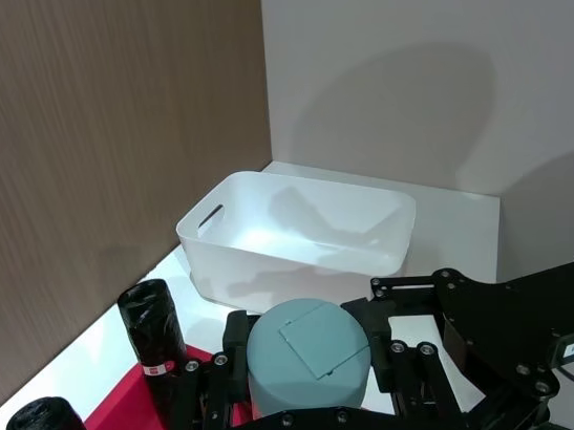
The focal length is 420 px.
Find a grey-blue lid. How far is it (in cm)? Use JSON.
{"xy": [306, 346], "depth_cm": 16.8}
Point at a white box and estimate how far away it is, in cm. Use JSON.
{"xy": [214, 222], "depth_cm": 64.5}
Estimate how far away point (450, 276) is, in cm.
24.3
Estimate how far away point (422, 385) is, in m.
0.149
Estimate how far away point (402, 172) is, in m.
0.840
